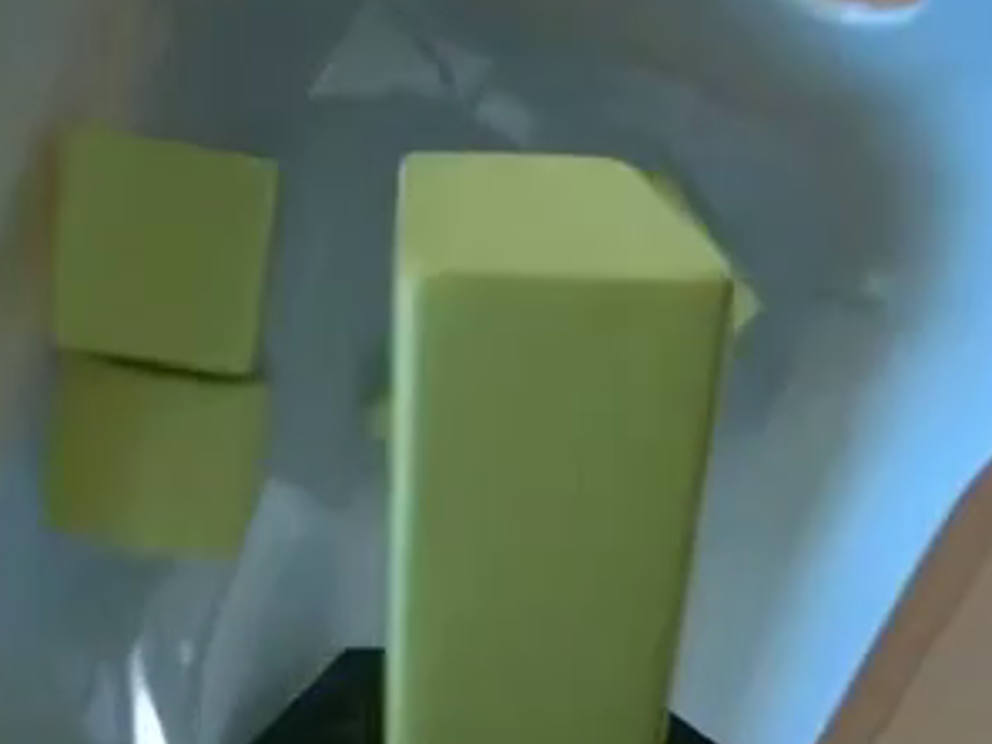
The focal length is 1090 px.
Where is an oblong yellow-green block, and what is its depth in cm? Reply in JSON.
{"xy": [564, 276], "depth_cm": 5.2}
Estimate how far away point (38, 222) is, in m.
0.178
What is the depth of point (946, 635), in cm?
21.1
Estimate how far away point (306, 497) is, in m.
0.195
